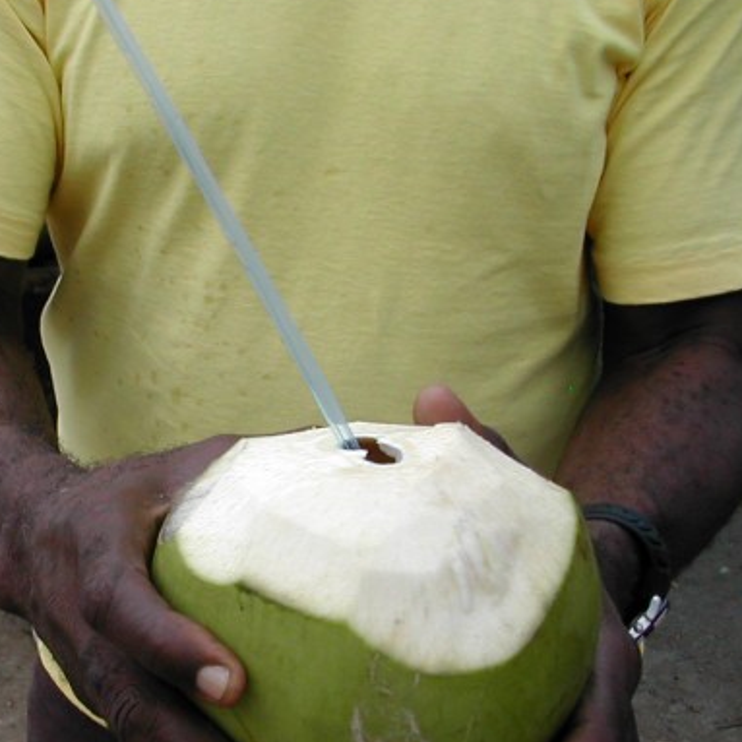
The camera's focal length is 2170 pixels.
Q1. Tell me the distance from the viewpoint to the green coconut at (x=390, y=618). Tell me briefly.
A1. Estimated at 91.1 centimetres.

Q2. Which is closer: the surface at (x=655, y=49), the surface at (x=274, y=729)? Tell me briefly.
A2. The surface at (x=274, y=729) is nearer the lens.

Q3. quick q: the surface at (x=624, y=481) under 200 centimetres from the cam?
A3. yes

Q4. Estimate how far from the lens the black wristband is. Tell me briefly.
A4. Roughly 105.8 centimetres.

